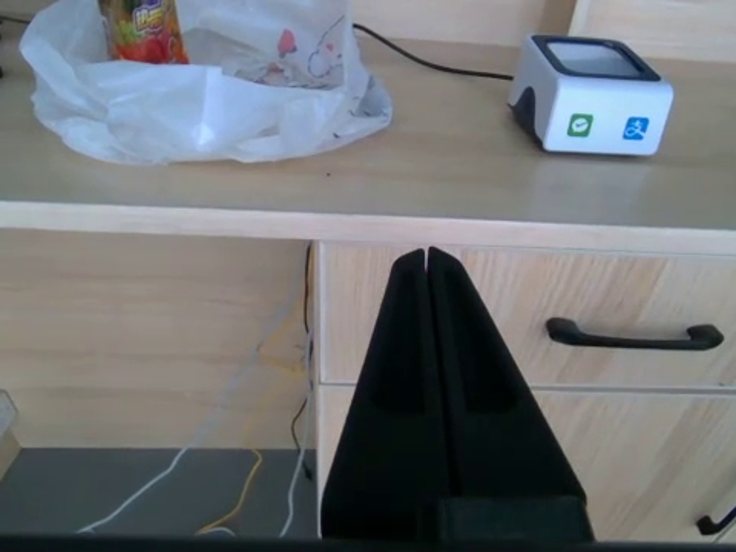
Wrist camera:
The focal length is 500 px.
Question: Does the camera see the spot at [94, 384] at a greater distance than the spot at [6, 287]?
Answer: yes

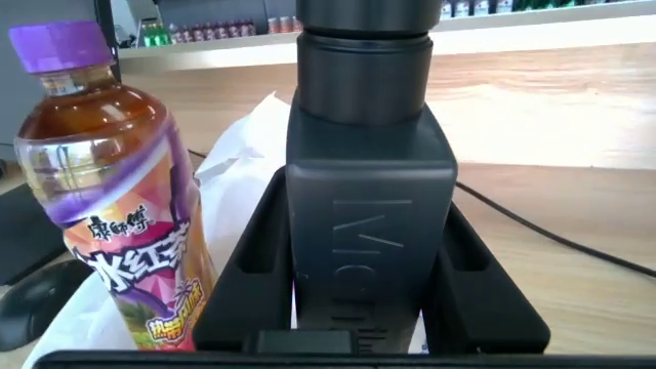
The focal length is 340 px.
Question: Does the camera see the spot at [432, 229] at a greater distance than the spot at [121, 336]?
Answer: no

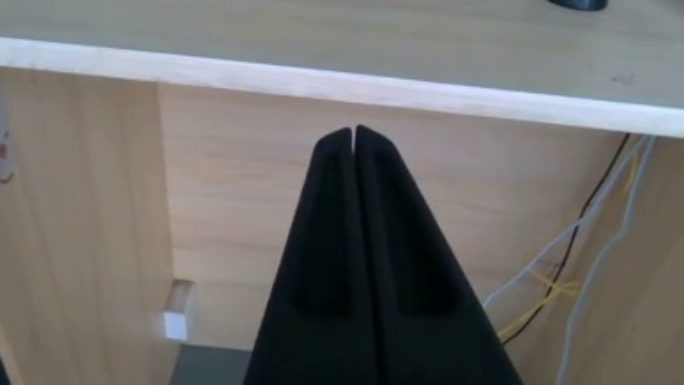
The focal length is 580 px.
Question: Does the camera see the spot at [527, 329] at a greater distance than the spot at [377, 18]?
Answer: yes

